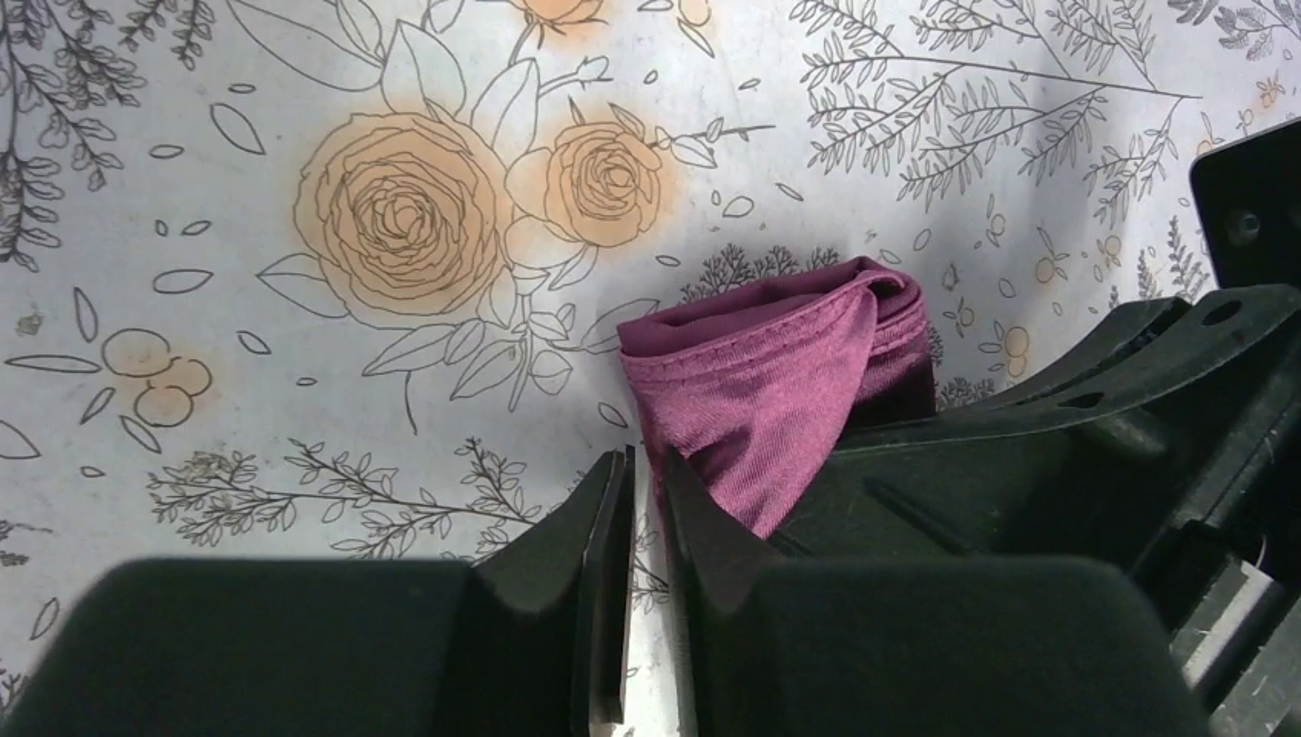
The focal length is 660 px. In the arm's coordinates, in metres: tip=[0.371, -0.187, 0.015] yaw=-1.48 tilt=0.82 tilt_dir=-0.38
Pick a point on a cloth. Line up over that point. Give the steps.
Cloth: at (757, 361)
Spot straight below the gripper: (644, 458)
Error right in the image ≈ 0.016 m
Error up in the image ≈ 0.024 m
Image right, in the arm's axes = (cos(yaw), sin(yaw)) = (cos(-1.48), sin(-1.48)) = (0.091, -0.996)
Image up, in the arm's axes = (-sin(yaw), cos(yaw)) = (0.996, 0.091)
Move = error right * image right + error up * image up = 0.016 * (0.091, -0.996) + 0.024 * (0.996, 0.091) = (0.025, -0.014) m
New position = tip + move = (0.371, -0.187) + (0.025, -0.014) = (0.396, -0.201) m
Length of the move = sqrt(0.025^2 + (-0.014)^2) = 0.029 m
Lined up to begin with (within 0.02 m)? 0.029 >= 0.02, so no
